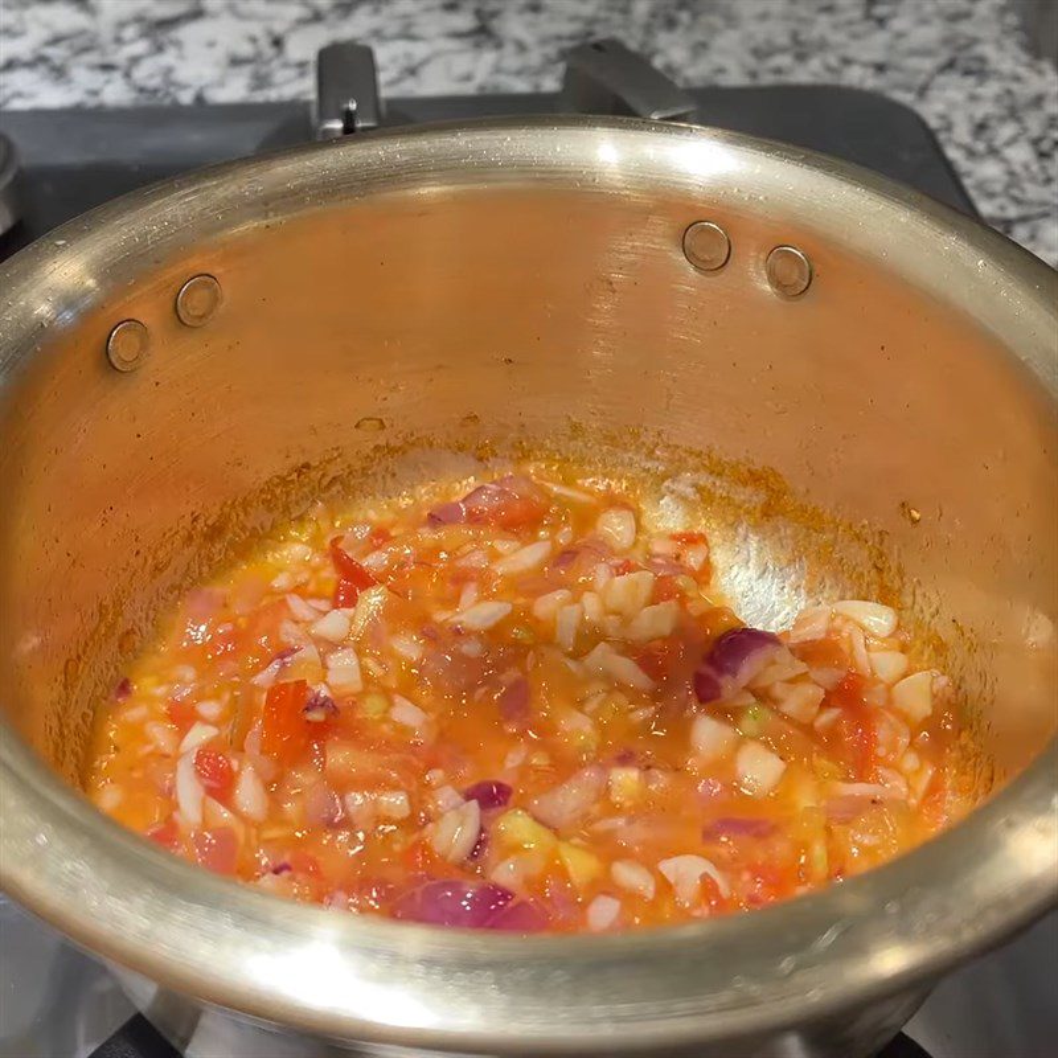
**Question:** Longest visible extent of the sautéed vegetable mixture @ (524, 725)? Roughly is fine.
**Answer:** Approximately 6 in.

**Question:** What is the Euclidean distance between the chopped onion @ (692, 877) and the chopped tomato @ (856, 725)? Roughly is fine.
**Answer:** It's about 2 in.

**Question:** Compute the norm of the vector from the diced red onion @ (454, 903) to the sautéed vegetable mixture @ (524, 725). Roughly is fine.
**Answer:** About 2 in, straight-line.

